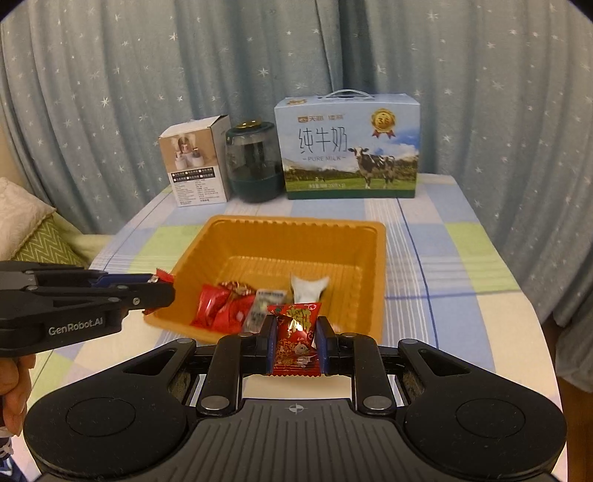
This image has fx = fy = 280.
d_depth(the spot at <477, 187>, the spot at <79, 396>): 25in
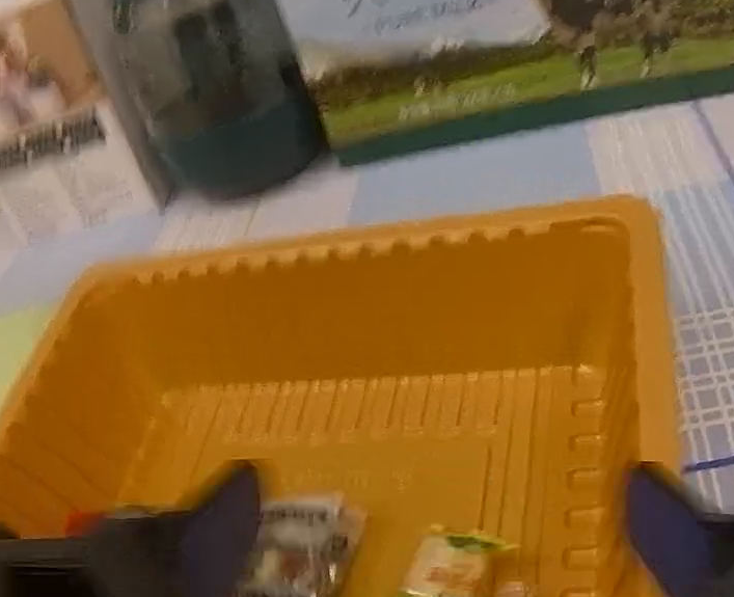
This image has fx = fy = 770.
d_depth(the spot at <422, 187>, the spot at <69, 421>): 5in
